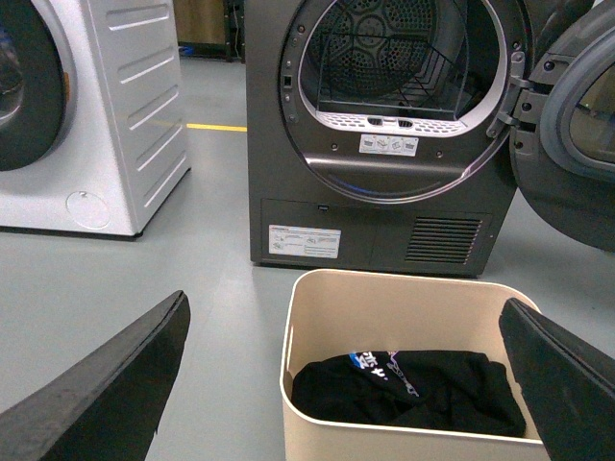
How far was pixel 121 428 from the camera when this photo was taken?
70 millimetres

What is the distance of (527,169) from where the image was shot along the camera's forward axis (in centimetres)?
76.3

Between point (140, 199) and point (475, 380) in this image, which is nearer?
point (475, 380)

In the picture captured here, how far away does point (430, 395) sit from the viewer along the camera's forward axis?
24.26 inches

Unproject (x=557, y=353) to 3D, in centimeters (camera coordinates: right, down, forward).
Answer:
(5.2, 2.4, 7.9)

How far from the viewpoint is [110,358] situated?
0.07 m

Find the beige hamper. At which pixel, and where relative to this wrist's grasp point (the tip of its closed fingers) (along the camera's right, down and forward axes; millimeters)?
(384, 307), offset (117, 99, 530)

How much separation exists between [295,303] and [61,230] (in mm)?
905

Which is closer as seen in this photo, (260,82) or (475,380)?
(475,380)

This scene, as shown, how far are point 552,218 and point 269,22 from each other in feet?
2.28

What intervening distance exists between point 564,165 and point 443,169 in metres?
0.22

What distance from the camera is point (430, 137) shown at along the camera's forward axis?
2.605 feet

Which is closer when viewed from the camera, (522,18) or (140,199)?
(522,18)

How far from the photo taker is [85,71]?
83.8 centimetres

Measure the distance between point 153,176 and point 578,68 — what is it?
1.08 m

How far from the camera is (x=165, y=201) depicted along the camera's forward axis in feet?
4.33

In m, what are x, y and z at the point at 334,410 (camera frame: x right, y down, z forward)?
(0.041, 0.264, 0.579)

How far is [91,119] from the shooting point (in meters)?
0.90
